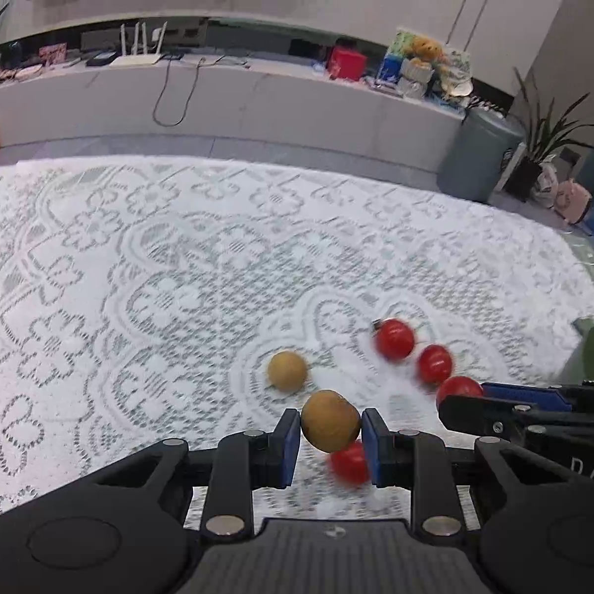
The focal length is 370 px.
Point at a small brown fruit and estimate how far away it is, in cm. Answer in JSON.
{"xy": [328, 418], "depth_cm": 14.6}
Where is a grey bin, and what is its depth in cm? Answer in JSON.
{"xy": [469, 172], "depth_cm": 138.7}
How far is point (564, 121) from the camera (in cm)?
143.2
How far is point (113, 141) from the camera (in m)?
1.146
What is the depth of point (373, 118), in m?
1.350
